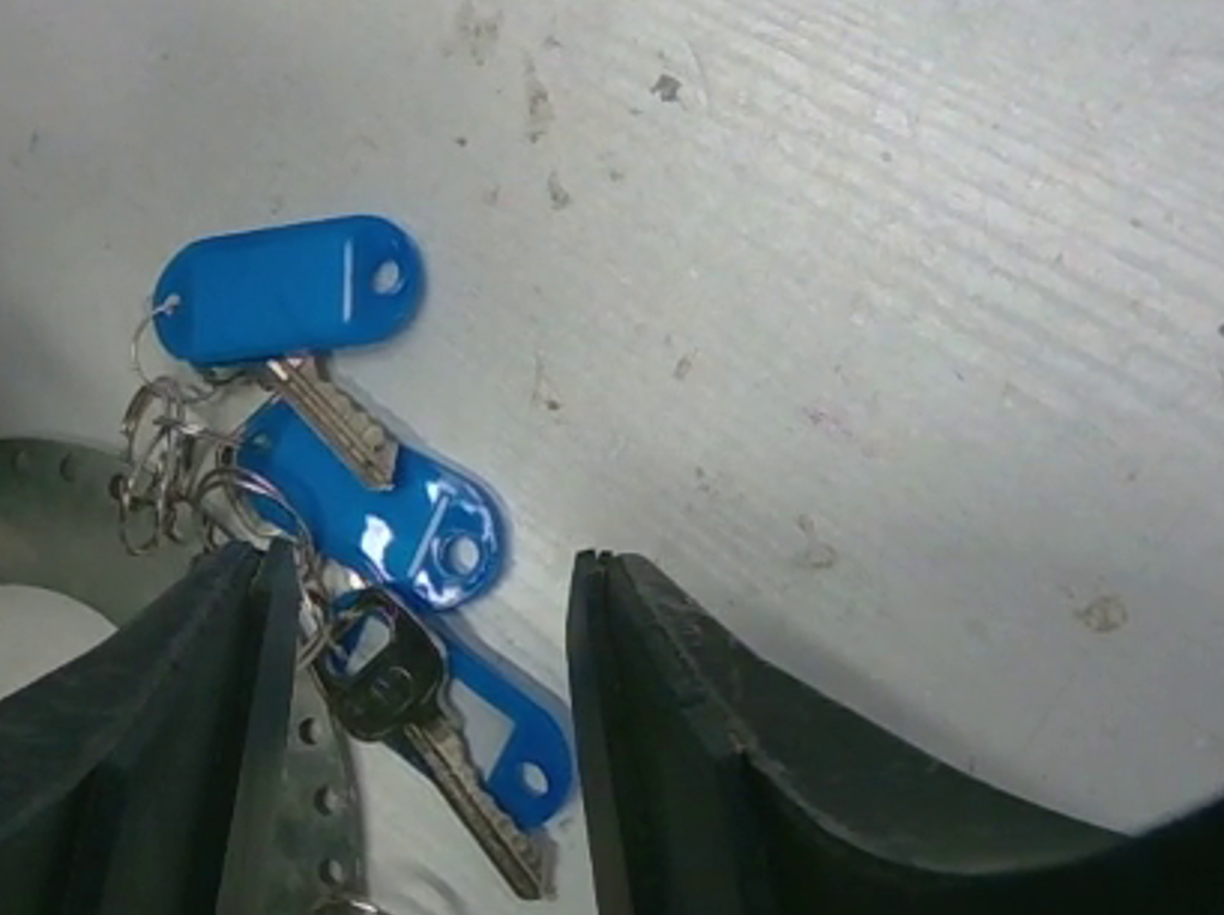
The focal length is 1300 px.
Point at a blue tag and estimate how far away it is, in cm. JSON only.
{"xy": [300, 288], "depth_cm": 21.2}
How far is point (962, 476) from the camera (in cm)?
17.4
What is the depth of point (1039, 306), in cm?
17.1
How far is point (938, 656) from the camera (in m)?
0.175
